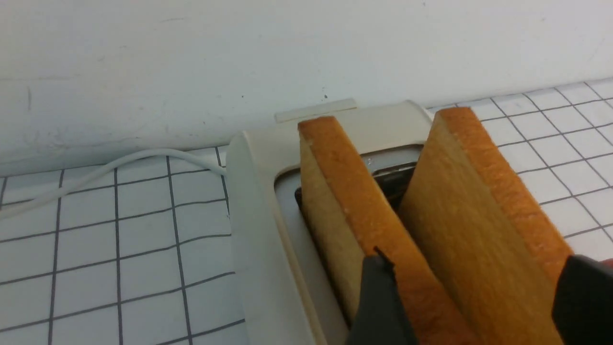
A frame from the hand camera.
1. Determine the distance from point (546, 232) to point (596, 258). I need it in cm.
33.2 cm
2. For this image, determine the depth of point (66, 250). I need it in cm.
36.5 cm
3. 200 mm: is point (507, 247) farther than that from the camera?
no
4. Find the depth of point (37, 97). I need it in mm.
360 mm
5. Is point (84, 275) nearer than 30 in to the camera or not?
yes
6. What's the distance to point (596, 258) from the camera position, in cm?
40.4 cm
